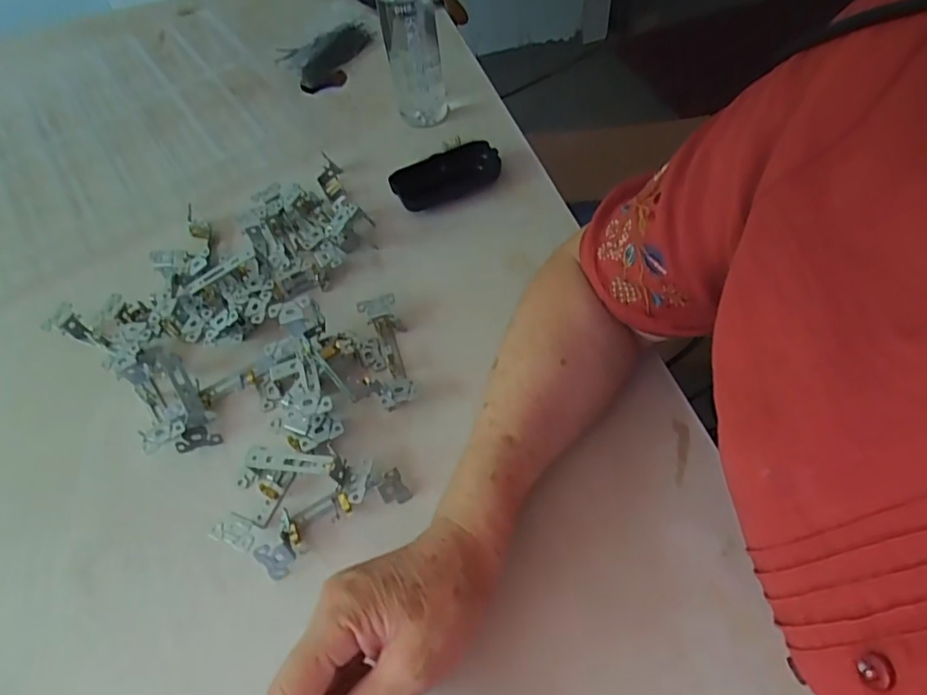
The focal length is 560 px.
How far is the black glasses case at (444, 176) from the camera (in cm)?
55.6
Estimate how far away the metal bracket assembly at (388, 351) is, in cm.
44.7
